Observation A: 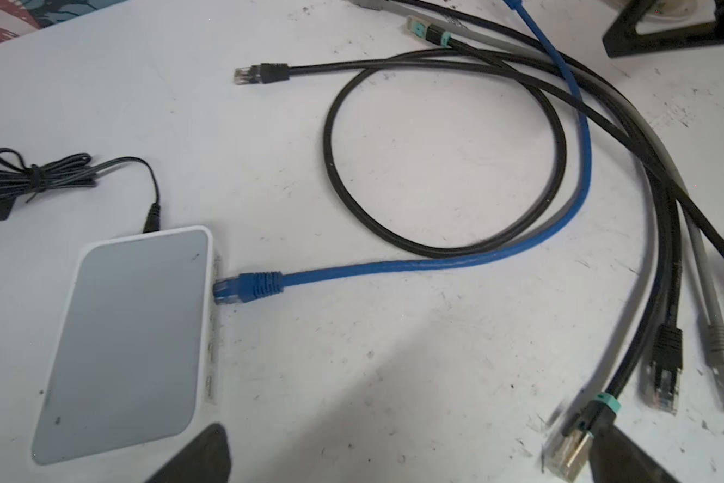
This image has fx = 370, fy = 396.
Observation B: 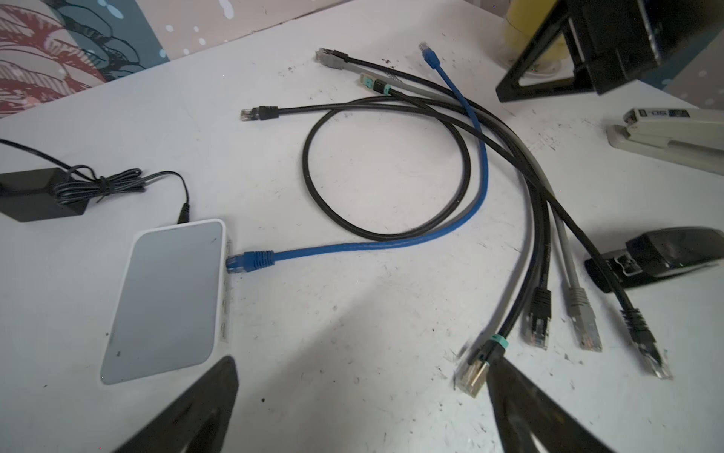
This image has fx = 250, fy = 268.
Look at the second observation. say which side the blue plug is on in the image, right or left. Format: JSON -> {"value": "left"}
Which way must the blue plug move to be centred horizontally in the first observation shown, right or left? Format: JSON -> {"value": "right"}
